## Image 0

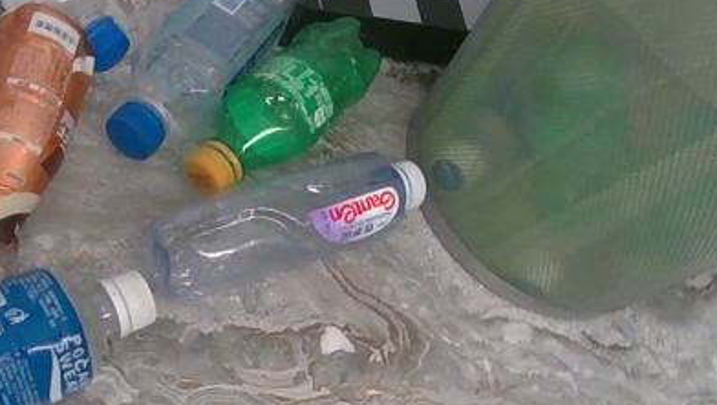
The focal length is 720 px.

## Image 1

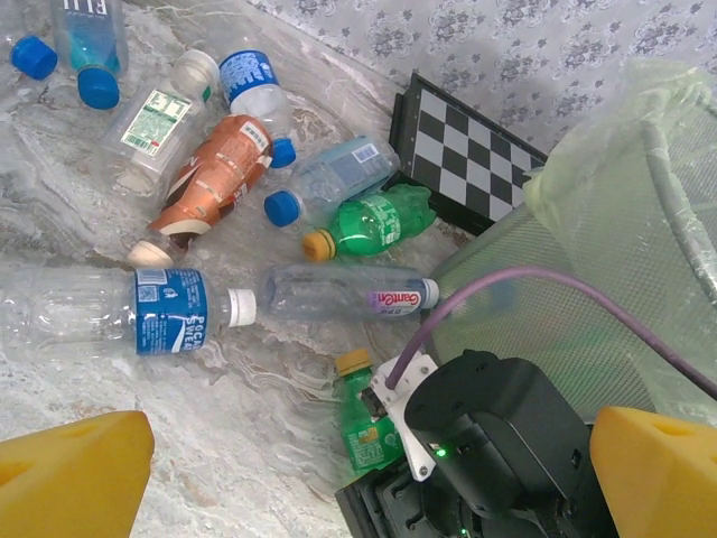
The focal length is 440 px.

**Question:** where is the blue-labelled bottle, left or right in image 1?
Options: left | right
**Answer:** left

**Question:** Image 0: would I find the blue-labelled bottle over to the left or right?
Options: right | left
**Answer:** left

